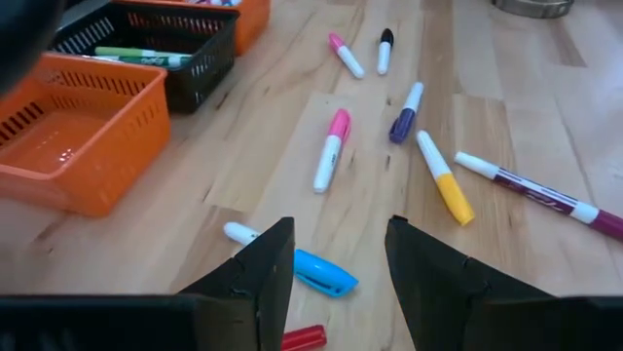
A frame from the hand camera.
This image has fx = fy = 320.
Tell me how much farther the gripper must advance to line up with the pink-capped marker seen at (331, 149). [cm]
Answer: Approximately 13.3 cm.
